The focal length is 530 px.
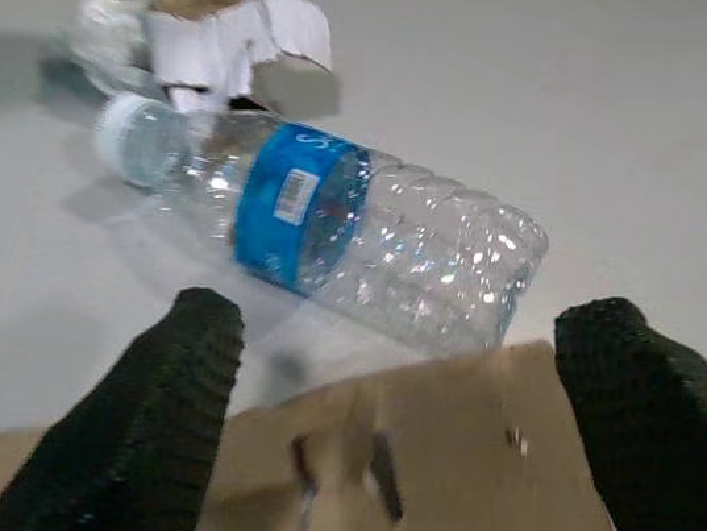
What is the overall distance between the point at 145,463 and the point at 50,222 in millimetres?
158

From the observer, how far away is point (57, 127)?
22.9 centimetres

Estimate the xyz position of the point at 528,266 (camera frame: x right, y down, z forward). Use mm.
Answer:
(53, 0, 160)

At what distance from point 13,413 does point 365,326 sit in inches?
3.98

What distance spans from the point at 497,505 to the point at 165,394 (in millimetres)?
94

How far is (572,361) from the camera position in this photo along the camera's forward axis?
9.2cm

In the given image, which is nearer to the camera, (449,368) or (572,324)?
(572,324)

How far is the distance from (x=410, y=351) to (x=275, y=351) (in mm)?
43

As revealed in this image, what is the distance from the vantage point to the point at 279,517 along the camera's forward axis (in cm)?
12.0

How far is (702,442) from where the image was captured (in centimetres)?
6.2

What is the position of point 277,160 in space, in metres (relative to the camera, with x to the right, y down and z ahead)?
(-0.023, -0.031, 0.161)

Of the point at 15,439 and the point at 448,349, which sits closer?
the point at 15,439

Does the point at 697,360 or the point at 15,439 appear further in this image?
the point at 15,439

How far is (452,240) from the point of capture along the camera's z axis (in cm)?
16.1

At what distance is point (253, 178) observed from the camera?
16.1 cm

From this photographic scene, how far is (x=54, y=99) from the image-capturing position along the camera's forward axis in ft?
0.798

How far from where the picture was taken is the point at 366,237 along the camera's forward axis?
166 millimetres
